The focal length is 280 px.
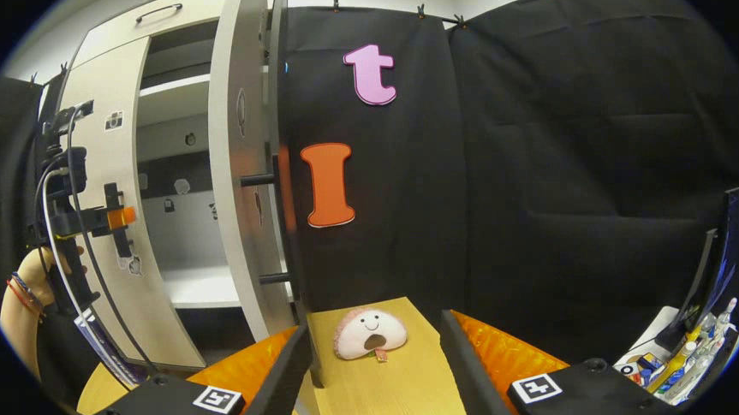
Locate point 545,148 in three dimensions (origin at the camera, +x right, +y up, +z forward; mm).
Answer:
(701, 270, 913)

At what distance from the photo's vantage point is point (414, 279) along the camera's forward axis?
1306 mm

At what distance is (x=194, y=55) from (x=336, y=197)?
79.8 centimetres

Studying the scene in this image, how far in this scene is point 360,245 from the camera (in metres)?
1.15

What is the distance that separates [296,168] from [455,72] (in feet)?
3.31

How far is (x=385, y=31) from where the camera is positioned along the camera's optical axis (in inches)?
41.74

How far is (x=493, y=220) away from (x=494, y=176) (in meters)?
0.23

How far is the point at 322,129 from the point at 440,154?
582mm

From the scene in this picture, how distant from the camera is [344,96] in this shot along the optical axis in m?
1.04

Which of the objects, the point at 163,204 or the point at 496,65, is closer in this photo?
the point at 163,204

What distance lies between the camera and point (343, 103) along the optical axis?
3.432 ft

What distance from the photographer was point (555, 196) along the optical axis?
2.956 ft

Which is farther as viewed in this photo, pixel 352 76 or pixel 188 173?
pixel 352 76

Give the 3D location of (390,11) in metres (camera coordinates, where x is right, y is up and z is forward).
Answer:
(0.103, 1.124, 1.046)

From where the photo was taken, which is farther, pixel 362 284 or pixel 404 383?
pixel 362 284

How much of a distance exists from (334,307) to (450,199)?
0.81 metres

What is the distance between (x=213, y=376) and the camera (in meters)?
0.08

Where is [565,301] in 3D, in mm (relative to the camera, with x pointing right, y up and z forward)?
(807, -437, 854)

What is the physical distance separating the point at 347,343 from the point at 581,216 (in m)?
0.96

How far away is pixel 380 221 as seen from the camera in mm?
1175

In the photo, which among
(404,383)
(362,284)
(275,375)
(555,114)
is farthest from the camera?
(362,284)

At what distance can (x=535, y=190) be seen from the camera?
986 mm

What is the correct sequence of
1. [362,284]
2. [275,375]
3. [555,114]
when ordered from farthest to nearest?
[362,284], [555,114], [275,375]
